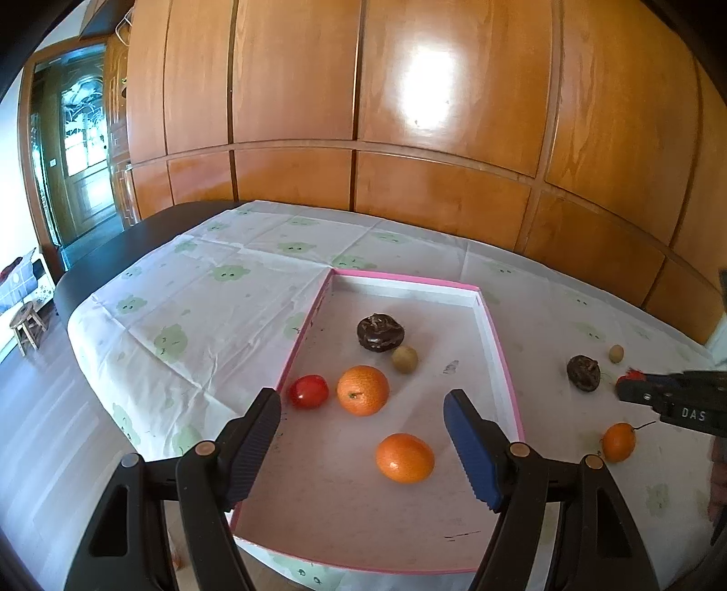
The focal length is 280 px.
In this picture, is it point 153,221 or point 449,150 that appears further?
point 153,221

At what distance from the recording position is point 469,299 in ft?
1.082

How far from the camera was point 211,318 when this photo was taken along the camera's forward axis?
0.991 feet

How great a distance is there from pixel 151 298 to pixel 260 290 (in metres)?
0.178

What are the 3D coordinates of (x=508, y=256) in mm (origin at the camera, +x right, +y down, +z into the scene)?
(286, -118, 483)

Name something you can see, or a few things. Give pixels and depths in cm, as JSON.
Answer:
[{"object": "pink-rimmed tray", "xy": [495, 347], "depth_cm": 25.0}, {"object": "red tomato", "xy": [309, 391], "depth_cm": 20.8}, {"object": "small tan fruit", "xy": [405, 359], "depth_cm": 24.3}, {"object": "dark brown fruit", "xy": [380, 333], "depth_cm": 25.8}]

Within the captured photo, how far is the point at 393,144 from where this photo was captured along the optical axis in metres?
0.487

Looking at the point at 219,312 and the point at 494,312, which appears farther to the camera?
the point at 494,312

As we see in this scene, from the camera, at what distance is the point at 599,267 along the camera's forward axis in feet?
1.434

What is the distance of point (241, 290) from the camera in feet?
1.143

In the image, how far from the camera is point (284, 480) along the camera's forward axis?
168 mm

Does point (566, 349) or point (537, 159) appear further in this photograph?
point (537, 159)

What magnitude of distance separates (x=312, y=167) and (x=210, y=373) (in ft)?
1.749

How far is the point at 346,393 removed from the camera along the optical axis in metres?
0.199

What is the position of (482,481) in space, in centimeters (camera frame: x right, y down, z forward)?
(3.4, 4.7, 6.3)

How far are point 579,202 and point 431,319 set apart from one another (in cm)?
42.8

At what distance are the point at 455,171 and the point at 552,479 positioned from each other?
55.1 cm

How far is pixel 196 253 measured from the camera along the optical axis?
43.4 centimetres
